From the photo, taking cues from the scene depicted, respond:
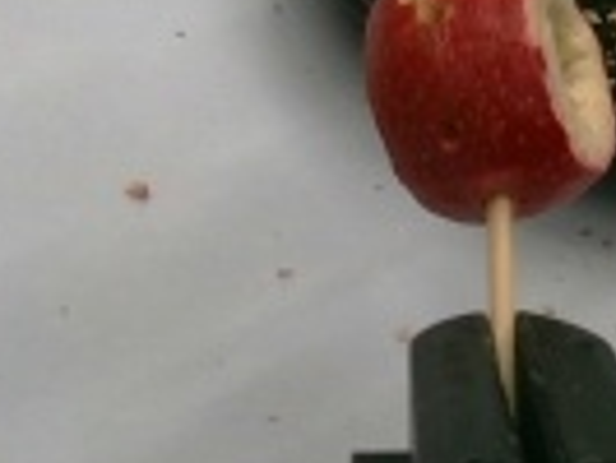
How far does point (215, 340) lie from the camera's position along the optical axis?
0.547 ft

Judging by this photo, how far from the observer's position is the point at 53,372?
0.528 ft

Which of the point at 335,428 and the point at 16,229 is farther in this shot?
the point at 16,229

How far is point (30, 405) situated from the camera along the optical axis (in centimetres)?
15.7

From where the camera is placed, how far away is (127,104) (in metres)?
0.206

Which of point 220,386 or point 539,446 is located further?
point 220,386

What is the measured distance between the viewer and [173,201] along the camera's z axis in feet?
0.618

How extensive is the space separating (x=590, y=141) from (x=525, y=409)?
0.028m

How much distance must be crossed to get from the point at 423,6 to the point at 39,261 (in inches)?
3.93

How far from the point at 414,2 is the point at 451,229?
0.302 ft

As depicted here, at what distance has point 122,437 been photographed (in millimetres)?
154

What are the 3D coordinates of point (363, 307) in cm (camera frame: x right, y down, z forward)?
(1.0, 1.3, 17.4)

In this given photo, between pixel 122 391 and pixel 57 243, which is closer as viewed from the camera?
pixel 122 391

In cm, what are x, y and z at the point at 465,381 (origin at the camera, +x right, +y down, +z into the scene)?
(1.5, 1.4, 9.3)

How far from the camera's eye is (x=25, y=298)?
0.561 feet

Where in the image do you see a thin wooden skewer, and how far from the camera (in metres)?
(502, 270), 0.104 metres

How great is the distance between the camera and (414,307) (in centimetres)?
17.4

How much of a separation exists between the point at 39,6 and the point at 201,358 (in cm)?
9.9
